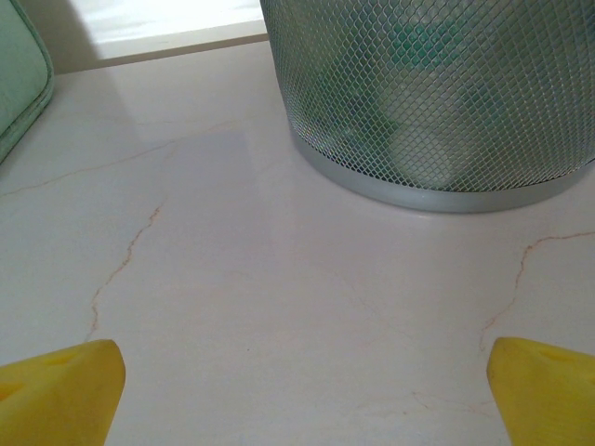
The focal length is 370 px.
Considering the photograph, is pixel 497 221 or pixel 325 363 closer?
pixel 325 363

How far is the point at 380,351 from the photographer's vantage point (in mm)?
155

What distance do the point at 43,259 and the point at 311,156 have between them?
0.170 m

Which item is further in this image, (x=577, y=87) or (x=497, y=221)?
(x=497, y=221)

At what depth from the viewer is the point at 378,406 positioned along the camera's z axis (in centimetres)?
14.2

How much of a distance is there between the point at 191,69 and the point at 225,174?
0.555ft

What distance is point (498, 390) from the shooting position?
0.296 ft

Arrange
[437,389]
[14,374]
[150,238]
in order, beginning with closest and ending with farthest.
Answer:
[14,374]
[437,389]
[150,238]

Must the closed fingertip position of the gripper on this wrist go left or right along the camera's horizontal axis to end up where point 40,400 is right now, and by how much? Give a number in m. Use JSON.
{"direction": "left", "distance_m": 0.049}

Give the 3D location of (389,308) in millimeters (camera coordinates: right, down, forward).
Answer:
(42, 40, 168)

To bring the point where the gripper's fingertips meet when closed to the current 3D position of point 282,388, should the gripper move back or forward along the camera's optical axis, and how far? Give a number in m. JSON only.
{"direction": "forward", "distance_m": 0.056}

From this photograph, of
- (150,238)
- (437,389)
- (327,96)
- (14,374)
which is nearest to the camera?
(14,374)

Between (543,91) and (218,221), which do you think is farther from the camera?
(218,221)

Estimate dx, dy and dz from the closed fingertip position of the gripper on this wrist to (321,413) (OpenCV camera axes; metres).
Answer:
(0.007, 0.040, 0.049)

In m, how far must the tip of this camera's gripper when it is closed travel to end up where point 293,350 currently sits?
0.070

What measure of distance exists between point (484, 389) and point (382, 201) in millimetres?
107

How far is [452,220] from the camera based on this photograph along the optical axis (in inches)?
7.76

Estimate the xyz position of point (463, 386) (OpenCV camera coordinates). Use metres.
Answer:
(0.065, 0.065, 0.143)

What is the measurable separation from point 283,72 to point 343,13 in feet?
0.226

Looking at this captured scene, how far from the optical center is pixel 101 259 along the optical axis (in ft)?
0.673

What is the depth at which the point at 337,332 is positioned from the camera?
0.535 ft

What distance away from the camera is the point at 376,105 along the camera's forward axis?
0.167 metres

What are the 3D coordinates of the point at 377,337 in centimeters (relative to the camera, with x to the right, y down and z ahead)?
(3.5, 5.0, 15.9)

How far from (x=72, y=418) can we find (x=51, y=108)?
0.342 m

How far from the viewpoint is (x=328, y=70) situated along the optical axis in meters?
0.169

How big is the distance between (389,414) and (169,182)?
0.188 meters

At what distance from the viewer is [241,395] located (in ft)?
0.491
